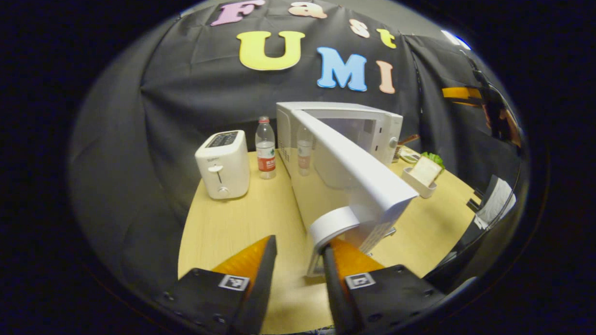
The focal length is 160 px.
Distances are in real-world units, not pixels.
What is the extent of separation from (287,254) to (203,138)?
0.688 meters

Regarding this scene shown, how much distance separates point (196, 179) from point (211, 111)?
44.3cm

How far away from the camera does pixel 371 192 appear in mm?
101

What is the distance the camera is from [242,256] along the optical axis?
0.092 meters

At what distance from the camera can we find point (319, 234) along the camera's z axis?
0.116 m

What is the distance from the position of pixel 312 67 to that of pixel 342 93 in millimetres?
255

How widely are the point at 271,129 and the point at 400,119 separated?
50.0 centimetres

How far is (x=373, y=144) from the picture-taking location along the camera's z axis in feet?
1.848

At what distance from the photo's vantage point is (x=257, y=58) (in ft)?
1.760

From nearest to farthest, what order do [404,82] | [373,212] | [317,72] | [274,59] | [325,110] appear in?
[373,212], [325,110], [274,59], [317,72], [404,82]

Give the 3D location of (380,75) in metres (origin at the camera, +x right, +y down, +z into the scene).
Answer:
(0.579, -0.735, 0.779)

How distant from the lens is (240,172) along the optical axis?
1.328ft

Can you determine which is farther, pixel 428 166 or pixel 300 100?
pixel 300 100

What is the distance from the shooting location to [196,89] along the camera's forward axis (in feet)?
1.670

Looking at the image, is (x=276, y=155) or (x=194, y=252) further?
(x=276, y=155)

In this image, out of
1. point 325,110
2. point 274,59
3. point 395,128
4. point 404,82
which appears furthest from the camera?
point 404,82

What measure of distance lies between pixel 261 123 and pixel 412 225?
0.591 metres

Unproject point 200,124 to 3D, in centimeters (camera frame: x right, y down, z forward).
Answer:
(-46.3, -23.7, 60.4)

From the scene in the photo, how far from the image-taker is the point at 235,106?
0.626m

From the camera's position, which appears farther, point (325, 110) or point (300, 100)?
point (300, 100)

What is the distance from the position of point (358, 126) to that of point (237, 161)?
517 mm

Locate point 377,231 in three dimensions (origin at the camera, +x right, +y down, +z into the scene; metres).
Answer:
(0.065, 0.059, 0.103)

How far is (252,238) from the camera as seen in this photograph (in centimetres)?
31.3
